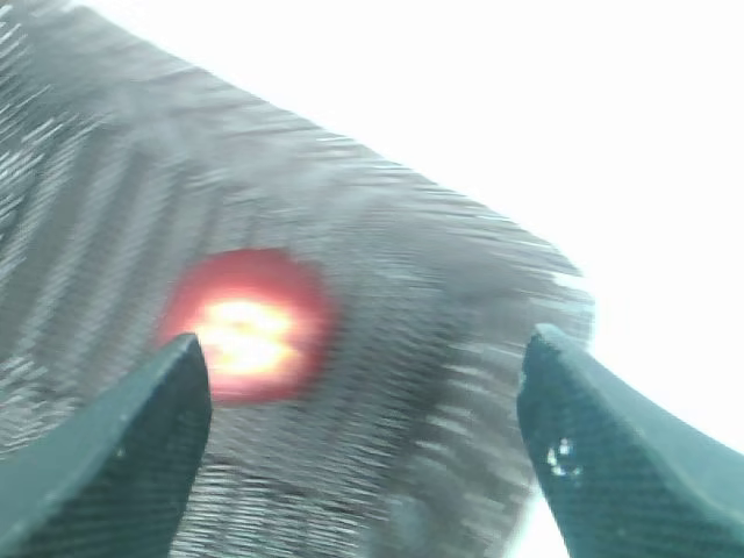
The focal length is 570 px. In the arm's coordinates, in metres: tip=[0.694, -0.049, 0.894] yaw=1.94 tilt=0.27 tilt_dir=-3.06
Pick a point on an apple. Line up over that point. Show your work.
Apple: at (248, 326)
Spot straight below the gripper: (342, 272)
Offset right in the picture ~ -0.035 m
Offset up in the picture ~ -0.014 m
Picture right, in the arm's axes = (cos(yaw), sin(yaw)) = (cos(1.94), sin(1.94)) = (-0.361, 0.933)
Picture up, in the arm's axes = (-sin(yaw), cos(yaw)) = (-0.933, -0.361)
Move = offset right * picture right + offset up * picture up = -0.035 * (-0.361, 0.933) + (-0.014) * (-0.933, -0.361) = (0.026, -0.028) m
New position = tip + move = (0.694, -0.049) + (0.026, -0.028) = (0.720, -0.077) m
Length of the move = sqrt(0.026**2 + (-0.028)**2) = 0.038 m
Lined up already (within 0.02 m)? 0.038 >= 0.02, so no
